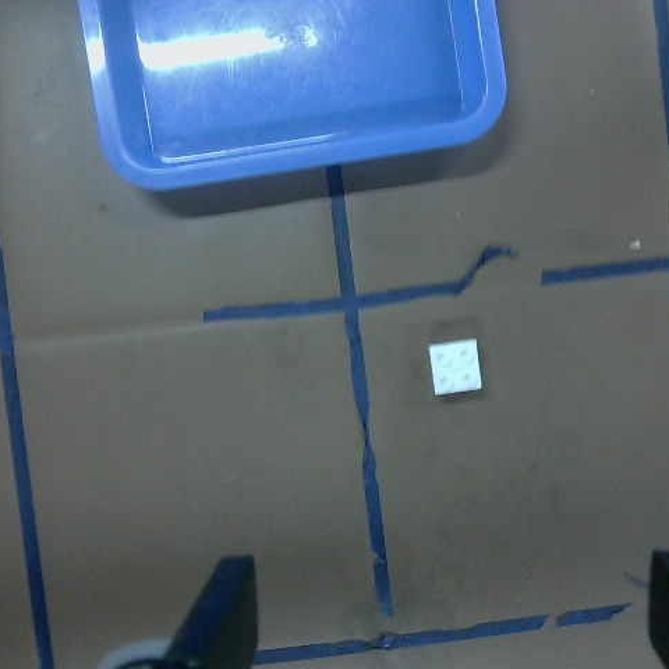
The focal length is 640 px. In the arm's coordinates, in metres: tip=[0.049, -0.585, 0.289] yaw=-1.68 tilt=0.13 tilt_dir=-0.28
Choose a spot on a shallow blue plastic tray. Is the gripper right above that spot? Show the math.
Shallow blue plastic tray: pixel (213, 89)
Going straight down, the gripper lands at: (411, 434)
Offset right in the picture ~ -0.134 m
Offset up in the picture ~ 0.240 m
Picture right, in the arm's axes = (cos(yaw), sin(yaw)) = (cos(-1.68), sin(-1.68)) = (-0.109, -0.994)
Picture up, in the arm's axes = (-sin(yaw), cos(yaw)) = (0.994, -0.109)
Move = offset right * picture right + offset up * picture up = -0.134 * (-0.109, -0.994) + 0.240 * (0.994, -0.109) = (0.253, 0.107) m
New position = tip + move = (0.049, -0.585) + (0.253, 0.107) = (0.302, -0.478) m
Length of the move = sqrt(0.253**2 + 0.107**2) = 0.275 m
Lined up (within 0.02 m)? 0.275 >= 0.02, so no
